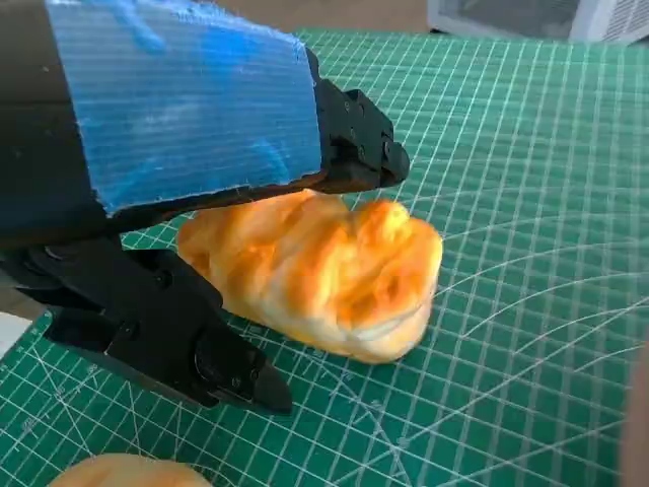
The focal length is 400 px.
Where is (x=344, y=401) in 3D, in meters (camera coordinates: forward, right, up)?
(0.152, 0.008, -0.060)

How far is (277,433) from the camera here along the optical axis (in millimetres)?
150

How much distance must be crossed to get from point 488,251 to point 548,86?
0.131 metres

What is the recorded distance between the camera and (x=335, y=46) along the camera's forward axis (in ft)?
1.047

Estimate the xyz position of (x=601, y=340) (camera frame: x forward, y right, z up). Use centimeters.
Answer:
(14.7, 10.4, -3.5)

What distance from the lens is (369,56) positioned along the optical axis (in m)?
0.299

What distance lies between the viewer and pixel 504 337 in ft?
0.507

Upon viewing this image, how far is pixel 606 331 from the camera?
14.8 centimetres

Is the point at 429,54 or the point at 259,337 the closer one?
the point at 259,337

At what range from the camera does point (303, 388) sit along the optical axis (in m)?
0.159

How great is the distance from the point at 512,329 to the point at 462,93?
161 millimetres

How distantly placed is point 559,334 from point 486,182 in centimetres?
8.5

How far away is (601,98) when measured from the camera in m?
0.223

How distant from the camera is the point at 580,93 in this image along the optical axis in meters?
0.230

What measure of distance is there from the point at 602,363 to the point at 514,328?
31 millimetres

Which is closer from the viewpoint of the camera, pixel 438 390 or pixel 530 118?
pixel 438 390

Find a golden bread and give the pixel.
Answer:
(319,272)

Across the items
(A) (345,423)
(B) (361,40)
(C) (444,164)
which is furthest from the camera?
(B) (361,40)
